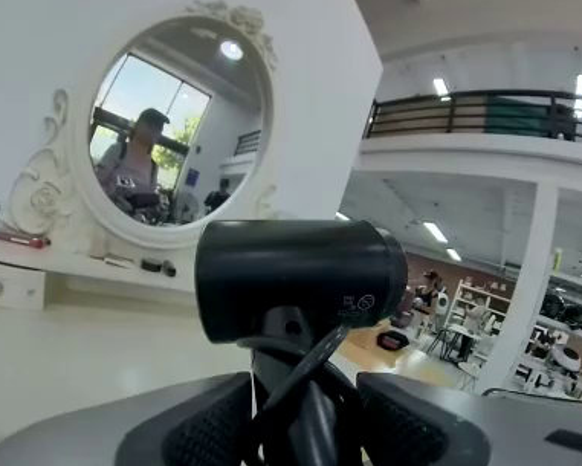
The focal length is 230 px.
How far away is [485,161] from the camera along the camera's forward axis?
7.025ft

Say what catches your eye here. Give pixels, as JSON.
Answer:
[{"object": "black cord", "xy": [297, 372]}]

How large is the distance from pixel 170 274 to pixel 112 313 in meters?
0.159

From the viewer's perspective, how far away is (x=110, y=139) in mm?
454

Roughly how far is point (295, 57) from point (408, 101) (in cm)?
339.8

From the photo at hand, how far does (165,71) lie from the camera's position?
0.503 m

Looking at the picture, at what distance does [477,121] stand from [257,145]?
3226 mm

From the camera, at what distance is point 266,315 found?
110 millimetres

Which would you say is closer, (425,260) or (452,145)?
(452,145)

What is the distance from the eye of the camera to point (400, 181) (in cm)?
339.9

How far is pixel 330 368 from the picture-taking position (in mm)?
93

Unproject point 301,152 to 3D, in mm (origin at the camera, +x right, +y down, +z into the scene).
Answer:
(35, -280, 782)

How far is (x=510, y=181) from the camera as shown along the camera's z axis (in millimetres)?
1945

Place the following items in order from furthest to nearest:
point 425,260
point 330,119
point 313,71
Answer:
point 425,260, point 330,119, point 313,71

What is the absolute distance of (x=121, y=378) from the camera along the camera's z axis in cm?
26.0

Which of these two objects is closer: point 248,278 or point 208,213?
point 248,278

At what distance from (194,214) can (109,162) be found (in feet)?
0.825

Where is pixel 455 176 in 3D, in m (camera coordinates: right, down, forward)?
(1.993, -0.742, 2.437)
